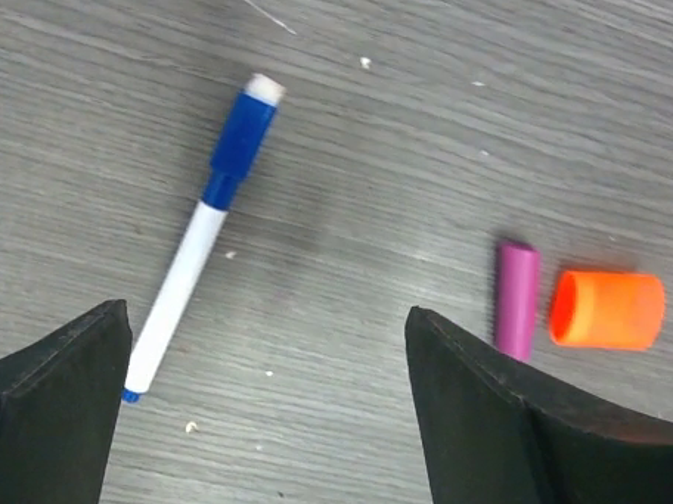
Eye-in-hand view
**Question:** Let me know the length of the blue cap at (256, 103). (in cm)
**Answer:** 4.0

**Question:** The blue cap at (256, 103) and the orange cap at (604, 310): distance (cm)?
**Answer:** 13.2

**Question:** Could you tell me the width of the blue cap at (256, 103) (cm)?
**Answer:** 1.1

